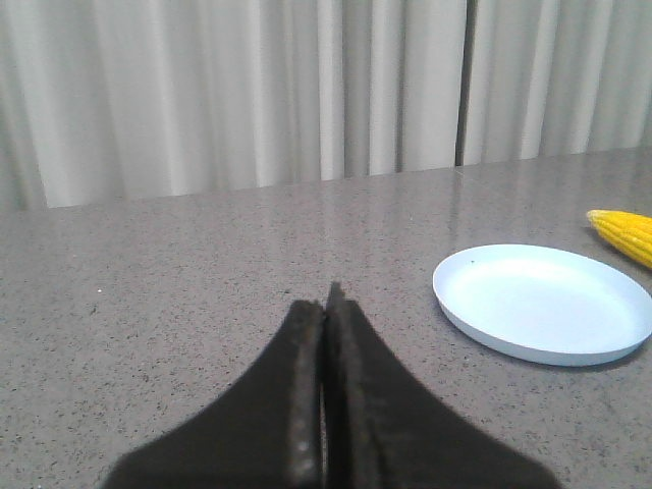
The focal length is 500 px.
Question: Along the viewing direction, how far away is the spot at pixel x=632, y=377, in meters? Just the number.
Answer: 0.369

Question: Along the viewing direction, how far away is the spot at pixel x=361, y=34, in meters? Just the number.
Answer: 0.781

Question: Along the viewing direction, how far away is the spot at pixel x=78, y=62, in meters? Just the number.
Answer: 0.693

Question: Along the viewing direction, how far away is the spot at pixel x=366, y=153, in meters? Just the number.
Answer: 0.856

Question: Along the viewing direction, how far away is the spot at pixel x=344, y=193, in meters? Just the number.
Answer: 0.771

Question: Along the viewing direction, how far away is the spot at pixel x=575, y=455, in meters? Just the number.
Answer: 0.307

